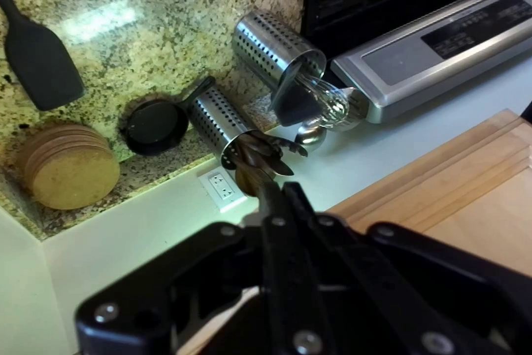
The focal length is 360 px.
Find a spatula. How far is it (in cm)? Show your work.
Location: (38, 57)
Endpoints: (10, 66), (57, 37)
Size in the image = √((57 − 10)² + (66 − 37)²) = 55 px
Real size ≈ 9.1 cm
Depth = focal length × real size ÷ size in the image = 360 × 9.1 ÷ 55 = 59.6 cm
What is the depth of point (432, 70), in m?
0.782
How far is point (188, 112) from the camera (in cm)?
84.8
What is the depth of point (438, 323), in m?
0.074
